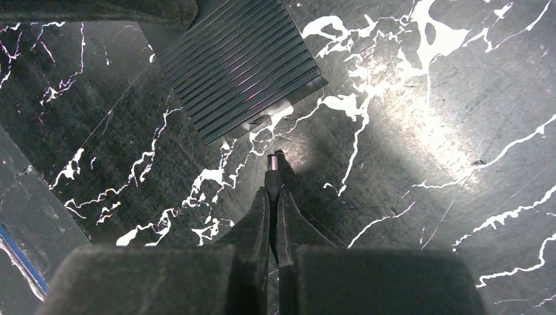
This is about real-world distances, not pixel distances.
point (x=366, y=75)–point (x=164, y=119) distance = 11.8 cm
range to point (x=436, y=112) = 13.5 cm
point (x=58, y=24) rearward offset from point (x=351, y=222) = 2.9 cm
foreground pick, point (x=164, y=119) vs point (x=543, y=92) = point (x=543, y=92)
